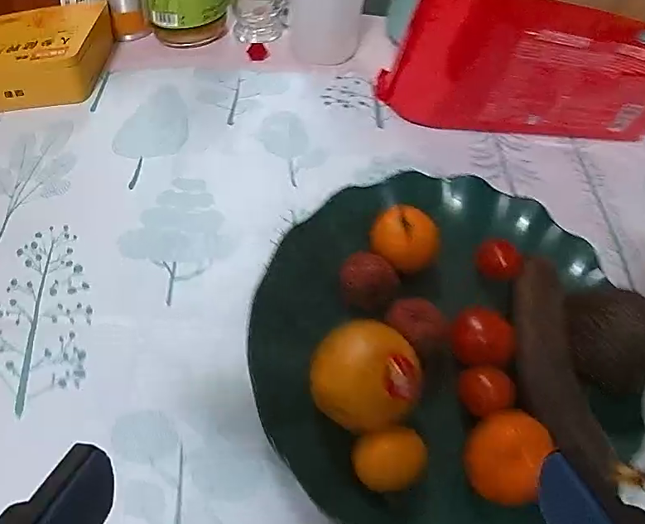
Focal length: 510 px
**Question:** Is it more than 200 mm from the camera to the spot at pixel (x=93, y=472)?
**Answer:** No

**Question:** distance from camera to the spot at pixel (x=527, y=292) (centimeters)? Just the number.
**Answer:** 27.6

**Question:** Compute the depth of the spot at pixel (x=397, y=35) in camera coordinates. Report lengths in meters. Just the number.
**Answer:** 0.452

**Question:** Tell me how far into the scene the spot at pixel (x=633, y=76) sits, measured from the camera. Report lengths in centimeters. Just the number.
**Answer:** 33.9

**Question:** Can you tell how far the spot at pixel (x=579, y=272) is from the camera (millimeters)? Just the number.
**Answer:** 306

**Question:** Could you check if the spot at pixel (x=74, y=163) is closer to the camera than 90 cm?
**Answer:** Yes

